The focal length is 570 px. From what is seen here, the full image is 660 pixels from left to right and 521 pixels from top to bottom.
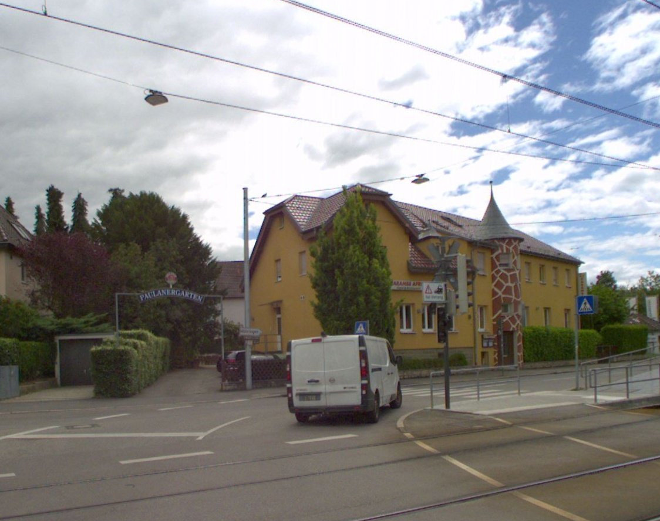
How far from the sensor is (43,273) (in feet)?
94.1

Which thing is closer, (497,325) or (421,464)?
(421,464)

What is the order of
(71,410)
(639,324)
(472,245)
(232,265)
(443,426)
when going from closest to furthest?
(443,426) < (71,410) < (472,245) < (639,324) < (232,265)

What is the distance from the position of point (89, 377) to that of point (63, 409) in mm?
8487

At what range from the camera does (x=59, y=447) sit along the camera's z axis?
9339 millimetres

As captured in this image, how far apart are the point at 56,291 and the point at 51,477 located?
24937 millimetres

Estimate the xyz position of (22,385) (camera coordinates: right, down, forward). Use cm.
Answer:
(-1235, 483, 2080)

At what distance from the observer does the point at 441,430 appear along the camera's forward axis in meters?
11.0

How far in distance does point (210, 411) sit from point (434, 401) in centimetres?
673

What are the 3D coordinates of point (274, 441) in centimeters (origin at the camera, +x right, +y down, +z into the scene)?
(-100, 315, 974)

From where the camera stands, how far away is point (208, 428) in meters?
11.8

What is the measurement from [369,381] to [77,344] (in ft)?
59.7

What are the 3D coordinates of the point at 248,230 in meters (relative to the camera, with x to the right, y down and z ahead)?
(-3.62, -1.29, 24.68)

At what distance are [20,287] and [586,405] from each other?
28600 millimetres

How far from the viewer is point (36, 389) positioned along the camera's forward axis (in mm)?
22018

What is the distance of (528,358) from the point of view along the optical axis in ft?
127

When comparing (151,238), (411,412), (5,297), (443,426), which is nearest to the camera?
(443,426)

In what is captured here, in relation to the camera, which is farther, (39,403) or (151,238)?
(151,238)

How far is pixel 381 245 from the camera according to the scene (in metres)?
32.4

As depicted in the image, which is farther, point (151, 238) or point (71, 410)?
point (151, 238)

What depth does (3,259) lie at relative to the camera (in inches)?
1128

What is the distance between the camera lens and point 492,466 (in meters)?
7.45

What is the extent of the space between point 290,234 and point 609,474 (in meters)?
27.4
